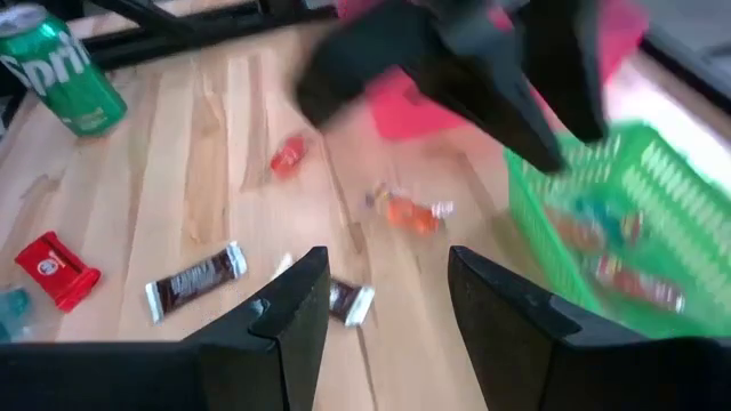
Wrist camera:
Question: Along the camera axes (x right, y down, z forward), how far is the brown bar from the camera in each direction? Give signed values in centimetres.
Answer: (-12.8, 5.9, 28.5)

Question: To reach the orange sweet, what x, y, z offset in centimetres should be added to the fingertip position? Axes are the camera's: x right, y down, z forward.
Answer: (2.9, -1.2, 19.6)

